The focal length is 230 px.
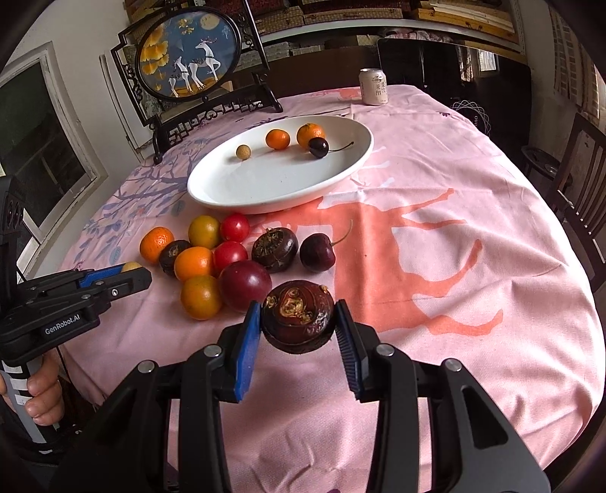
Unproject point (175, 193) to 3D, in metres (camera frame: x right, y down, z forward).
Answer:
(-0.212, -0.092, 0.350)

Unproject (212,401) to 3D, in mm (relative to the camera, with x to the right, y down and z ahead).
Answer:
(-25, 44, 53)

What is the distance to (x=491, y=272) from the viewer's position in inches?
5.36

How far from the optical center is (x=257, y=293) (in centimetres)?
16.0

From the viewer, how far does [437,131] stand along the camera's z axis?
29.9 cm

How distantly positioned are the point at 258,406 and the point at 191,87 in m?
0.71

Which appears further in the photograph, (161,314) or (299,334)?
(161,314)

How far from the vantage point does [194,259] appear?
0.607 ft

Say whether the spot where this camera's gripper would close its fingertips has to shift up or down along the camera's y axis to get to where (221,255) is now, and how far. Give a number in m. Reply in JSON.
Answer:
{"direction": "up", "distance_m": 0.030}

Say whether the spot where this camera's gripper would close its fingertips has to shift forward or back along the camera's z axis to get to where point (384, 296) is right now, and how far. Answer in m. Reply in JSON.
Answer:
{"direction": "forward", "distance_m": 0.025}

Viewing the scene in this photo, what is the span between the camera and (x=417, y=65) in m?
2.15

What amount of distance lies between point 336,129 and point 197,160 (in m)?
0.29

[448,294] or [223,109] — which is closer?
[448,294]

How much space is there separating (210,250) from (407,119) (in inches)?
15.53

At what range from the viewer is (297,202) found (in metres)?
0.22

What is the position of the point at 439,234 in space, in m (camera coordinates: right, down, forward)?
(0.120, -0.011, 0.174)

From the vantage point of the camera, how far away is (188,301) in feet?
0.52

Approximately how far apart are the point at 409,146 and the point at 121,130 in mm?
1656

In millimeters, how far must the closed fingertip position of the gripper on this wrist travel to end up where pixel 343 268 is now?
64

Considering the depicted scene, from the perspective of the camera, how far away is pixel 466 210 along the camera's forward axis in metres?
0.18

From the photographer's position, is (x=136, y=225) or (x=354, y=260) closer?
(x=354, y=260)

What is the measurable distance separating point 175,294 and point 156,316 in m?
0.03

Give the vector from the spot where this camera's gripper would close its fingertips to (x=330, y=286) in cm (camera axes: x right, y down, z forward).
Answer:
(2.2, -0.8, 4.4)

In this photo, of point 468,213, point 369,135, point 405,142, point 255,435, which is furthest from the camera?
point 405,142

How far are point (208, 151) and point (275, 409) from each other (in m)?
0.48

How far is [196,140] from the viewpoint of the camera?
54.2 centimetres

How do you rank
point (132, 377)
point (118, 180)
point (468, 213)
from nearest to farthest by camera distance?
1. point (132, 377)
2. point (468, 213)
3. point (118, 180)
